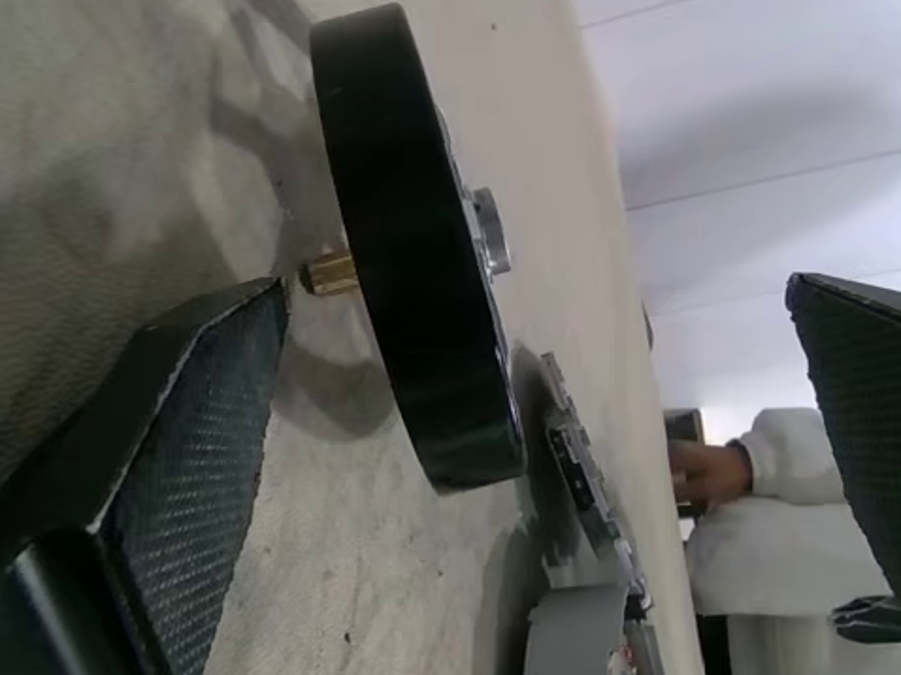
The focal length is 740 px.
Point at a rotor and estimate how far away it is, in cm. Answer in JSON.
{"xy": [417, 329], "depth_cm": 9.8}
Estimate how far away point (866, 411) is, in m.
0.085
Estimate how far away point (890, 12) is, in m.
0.818
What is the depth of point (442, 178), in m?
0.097
